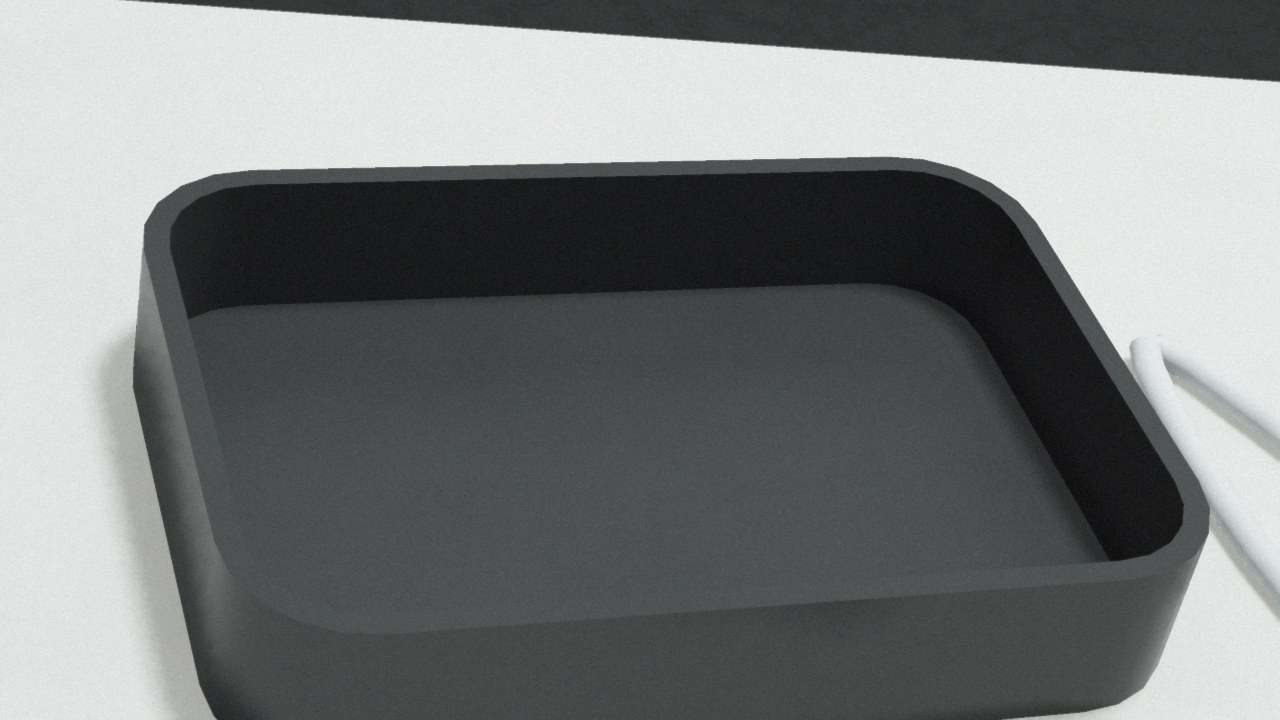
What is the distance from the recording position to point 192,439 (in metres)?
0.407

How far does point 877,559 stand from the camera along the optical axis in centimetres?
44.9

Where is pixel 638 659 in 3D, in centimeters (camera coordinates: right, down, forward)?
(0.0, 4.2, 39.9)

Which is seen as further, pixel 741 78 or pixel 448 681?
pixel 741 78

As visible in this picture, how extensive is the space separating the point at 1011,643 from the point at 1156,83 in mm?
199

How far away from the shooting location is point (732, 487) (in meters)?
0.457

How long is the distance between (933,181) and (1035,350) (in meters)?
0.036

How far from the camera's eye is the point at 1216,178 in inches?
22.06

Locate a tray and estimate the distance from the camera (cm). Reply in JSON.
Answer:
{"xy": [648, 447], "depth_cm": 46.1}

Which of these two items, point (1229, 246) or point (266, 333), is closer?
point (266, 333)

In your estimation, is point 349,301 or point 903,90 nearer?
point 349,301

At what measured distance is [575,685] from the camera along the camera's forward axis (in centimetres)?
39.9

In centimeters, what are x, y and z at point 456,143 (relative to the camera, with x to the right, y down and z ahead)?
(-3.4, -4.0, 52.5)

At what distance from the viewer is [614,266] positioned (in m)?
0.489

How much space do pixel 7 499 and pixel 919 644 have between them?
13.8 cm

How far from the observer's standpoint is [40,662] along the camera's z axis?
40.6 centimetres

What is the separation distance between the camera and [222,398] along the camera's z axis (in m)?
0.453

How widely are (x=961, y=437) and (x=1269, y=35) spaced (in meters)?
1.897
